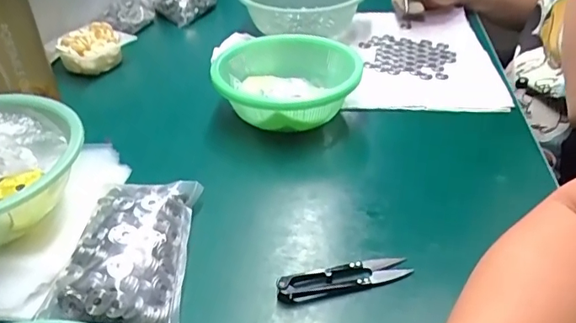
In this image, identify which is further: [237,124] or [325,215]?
[237,124]

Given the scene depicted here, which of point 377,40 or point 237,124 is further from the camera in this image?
point 377,40

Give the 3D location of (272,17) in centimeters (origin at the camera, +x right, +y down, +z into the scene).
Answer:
(-2.3, -21.0, 73.9)

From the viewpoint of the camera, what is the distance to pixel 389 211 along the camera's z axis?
45.4 centimetres

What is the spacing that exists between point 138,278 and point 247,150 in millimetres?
209

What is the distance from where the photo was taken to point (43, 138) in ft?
1.546

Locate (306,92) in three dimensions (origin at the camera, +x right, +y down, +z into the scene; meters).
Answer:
(0.021, -0.080, 0.592)

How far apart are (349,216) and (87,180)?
0.245 meters

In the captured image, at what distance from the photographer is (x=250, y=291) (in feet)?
1.264

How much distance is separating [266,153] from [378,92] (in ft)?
0.821

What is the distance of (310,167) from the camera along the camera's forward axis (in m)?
0.520

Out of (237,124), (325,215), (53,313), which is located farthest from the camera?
(237,124)

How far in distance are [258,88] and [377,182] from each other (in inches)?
7.62

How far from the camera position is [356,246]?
0.419 meters

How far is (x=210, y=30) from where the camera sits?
882 mm

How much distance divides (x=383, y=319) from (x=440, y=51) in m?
0.448

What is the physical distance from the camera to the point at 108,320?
34.9 centimetres

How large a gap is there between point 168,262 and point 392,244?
18.0 centimetres

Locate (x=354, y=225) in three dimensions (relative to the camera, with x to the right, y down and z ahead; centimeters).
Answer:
(5.7, 5.5, 43.8)

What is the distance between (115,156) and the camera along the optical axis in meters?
0.502

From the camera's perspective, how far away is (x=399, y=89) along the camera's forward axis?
0.698 metres

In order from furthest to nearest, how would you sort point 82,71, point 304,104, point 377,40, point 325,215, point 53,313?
point 377,40, point 82,71, point 304,104, point 325,215, point 53,313

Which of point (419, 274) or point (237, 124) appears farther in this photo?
point (237, 124)
